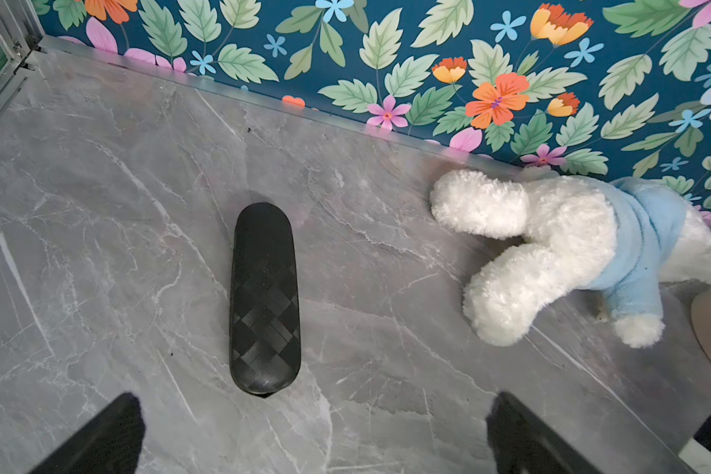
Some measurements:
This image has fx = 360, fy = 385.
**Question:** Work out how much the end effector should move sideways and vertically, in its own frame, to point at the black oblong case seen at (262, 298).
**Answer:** left by 5.2cm and down by 11.7cm

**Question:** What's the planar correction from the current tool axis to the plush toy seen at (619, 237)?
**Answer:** right by 29.7cm and down by 9.5cm

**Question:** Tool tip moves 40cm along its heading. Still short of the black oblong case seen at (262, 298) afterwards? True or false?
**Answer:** false

